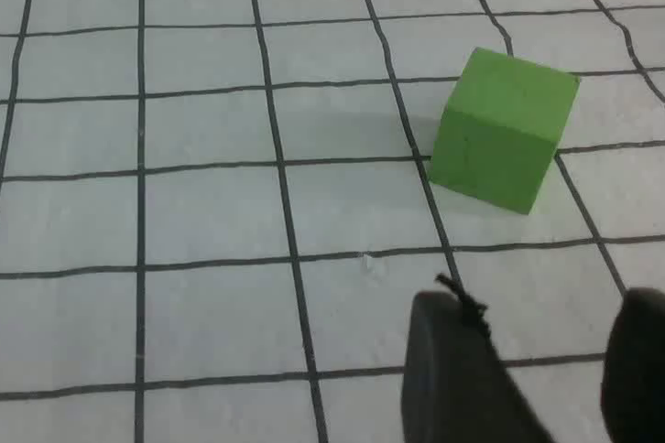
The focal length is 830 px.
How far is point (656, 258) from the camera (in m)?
0.26
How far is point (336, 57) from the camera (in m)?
0.33
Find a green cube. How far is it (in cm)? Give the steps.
Pixel: (508, 107)
Endpoints: (477, 197), (524, 61)
Apparent span = √((524 − 477)² + (197 − 61)²) = 144 px
Actual span ≈ 4.8 cm
Distance from the camera = focal length × actual span / apparent span = 830 × 4.8 / 144 = 27.7 cm
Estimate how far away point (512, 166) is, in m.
0.26
